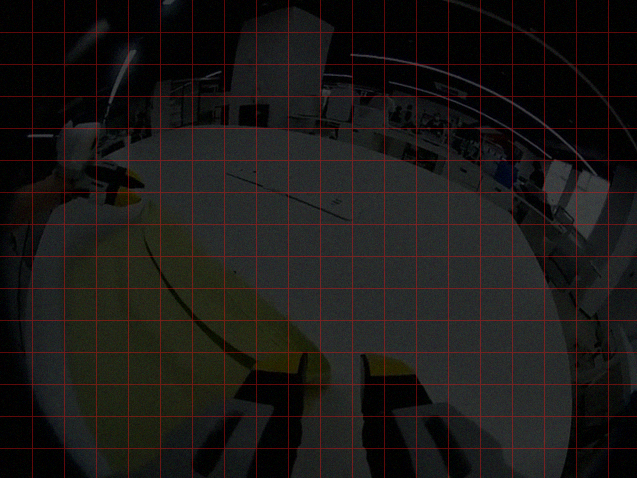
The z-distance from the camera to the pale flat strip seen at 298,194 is 339mm.
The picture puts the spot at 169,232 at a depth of 212mm.
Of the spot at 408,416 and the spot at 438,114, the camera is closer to the spot at 408,416.
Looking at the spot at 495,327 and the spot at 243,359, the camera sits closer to the spot at 243,359.
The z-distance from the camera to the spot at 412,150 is 4012mm.
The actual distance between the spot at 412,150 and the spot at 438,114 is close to 2350mm.
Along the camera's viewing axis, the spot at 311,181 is 392mm out.
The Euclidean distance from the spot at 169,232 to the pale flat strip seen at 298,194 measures 211mm.
